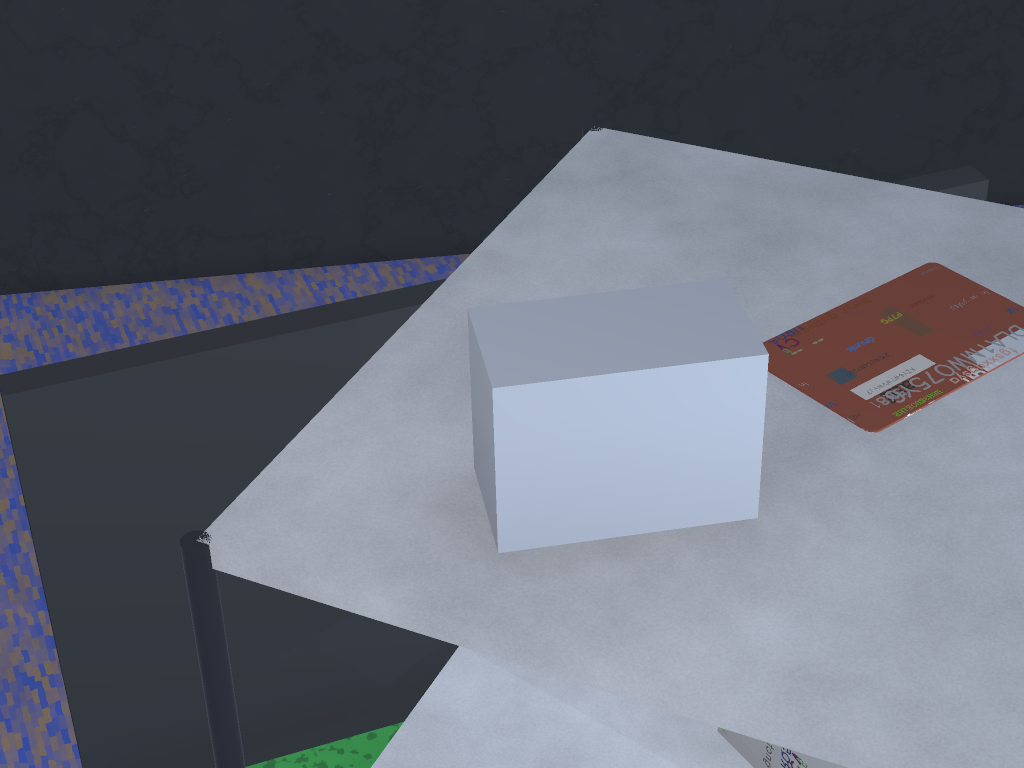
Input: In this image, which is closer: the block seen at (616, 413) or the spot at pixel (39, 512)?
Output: block seen at (616, 413)
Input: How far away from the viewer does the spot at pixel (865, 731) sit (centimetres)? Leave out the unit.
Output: 42.9
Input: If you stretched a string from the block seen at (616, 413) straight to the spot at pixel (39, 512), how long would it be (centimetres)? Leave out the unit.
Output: 58.1
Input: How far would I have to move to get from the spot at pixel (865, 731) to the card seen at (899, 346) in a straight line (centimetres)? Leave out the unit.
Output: 16.5
